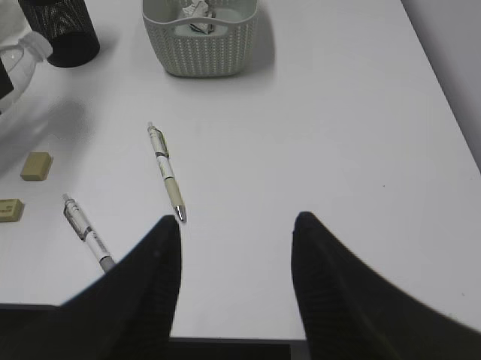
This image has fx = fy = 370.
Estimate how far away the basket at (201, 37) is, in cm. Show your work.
True size ≈ 13.0 cm
Edges: (149, 38), (252, 38)
Apparent size = 252 − 149 = 103 px
Distance = focal length × true size / apparent size = 370 × 13.0 / 103 = 46.7 cm
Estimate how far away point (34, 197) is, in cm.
39.9
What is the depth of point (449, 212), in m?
0.390
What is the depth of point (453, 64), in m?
0.503
